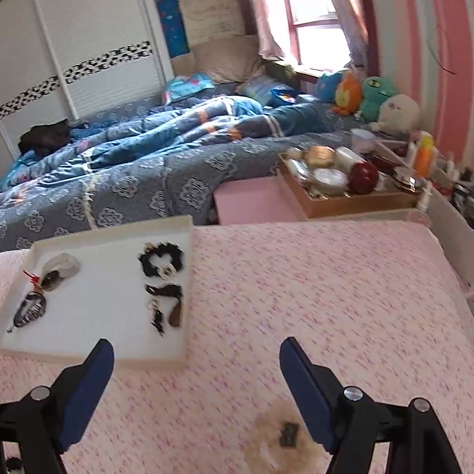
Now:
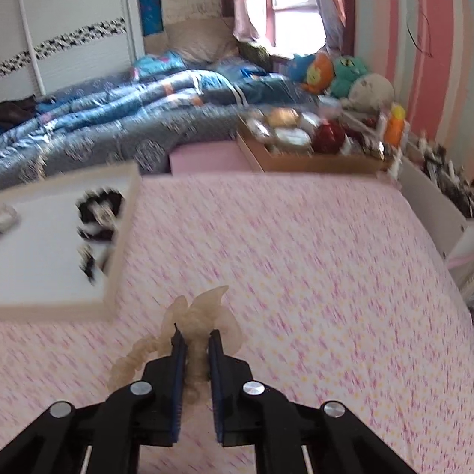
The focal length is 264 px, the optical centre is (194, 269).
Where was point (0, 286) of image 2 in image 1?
[70, 333]
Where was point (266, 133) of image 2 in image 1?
[305, 174]
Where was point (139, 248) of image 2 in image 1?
[202, 303]
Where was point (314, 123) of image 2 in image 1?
[349, 161]
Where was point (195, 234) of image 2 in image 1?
[250, 289]
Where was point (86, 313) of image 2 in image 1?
[162, 365]
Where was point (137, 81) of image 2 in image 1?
[169, 105]
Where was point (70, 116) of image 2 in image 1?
[107, 144]
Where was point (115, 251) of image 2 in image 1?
[182, 307]
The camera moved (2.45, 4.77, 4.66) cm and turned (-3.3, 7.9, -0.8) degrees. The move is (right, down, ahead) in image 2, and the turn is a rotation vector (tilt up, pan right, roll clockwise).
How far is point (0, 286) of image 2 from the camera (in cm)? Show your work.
Same point in image 1: (70, 333)
Lens distortion: too large to triangulate
Depth by eye ≈ 26.9 cm
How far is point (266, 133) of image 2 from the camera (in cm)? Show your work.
Same point in image 1: (305, 174)
Lens distortion: too large to triangulate
Depth by eye ≈ 44.3 cm
